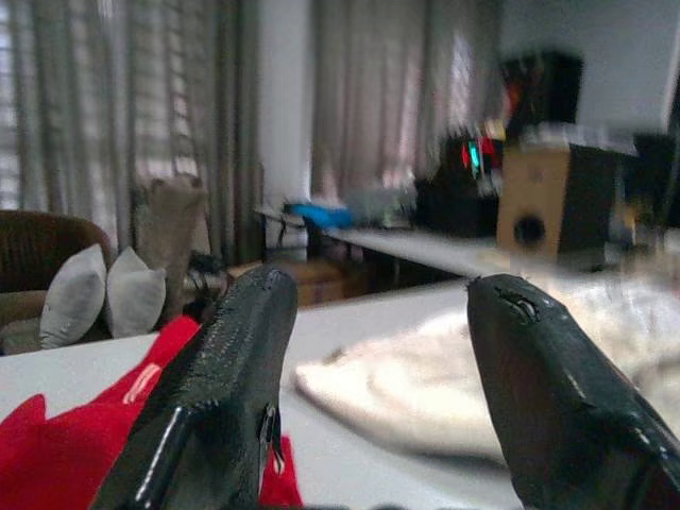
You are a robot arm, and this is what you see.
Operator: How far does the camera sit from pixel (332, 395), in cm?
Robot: 44.2 centimetres.
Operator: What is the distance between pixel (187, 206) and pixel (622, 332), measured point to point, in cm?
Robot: 106.6 centimetres.
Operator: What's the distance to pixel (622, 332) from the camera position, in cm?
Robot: 44.1 centimetres.
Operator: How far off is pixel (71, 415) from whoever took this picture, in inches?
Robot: 10.4 inches.
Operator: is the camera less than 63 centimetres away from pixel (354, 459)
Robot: Yes.
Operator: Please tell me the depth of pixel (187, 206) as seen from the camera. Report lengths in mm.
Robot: 1202 millimetres.
